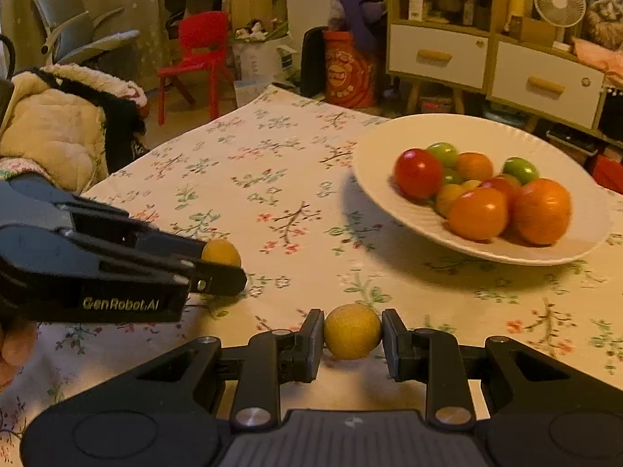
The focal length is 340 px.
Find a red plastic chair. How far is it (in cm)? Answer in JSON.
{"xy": [198, 51], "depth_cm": 137.0}
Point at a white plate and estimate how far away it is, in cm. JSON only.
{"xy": [583, 242], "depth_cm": 18.2}
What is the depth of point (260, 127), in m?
0.403
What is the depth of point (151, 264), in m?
0.121
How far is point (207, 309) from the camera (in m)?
0.194
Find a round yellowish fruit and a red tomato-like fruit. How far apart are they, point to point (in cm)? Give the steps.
Round yellowish fruit: pixel (352, 331), depth: about 12.5 cm
Red tomato-like fruit: pixel (418, 172), depth: about 21.9 cm
Gap in the image plane: about 9.1 cm
Depth gap = 21.9 - 12.5 = 9.4 cm
Straight-line distance = sqrt(gap in the image plane^2 + depth gap^2) = sqrt(9.1^2 + 9.4^2) = 13.1 cm
